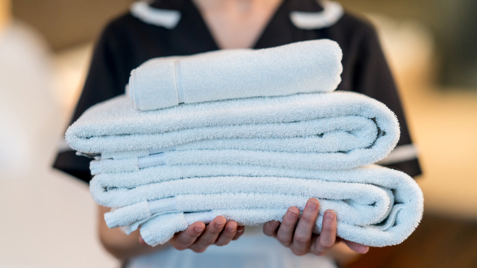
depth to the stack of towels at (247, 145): 61 cm
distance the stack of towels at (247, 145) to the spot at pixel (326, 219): 12 cm
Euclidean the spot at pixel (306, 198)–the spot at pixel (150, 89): 22 cm
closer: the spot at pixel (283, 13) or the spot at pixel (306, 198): The spot at pixel (306, 198)
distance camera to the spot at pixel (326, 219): 60 cm
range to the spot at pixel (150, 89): 59 cm
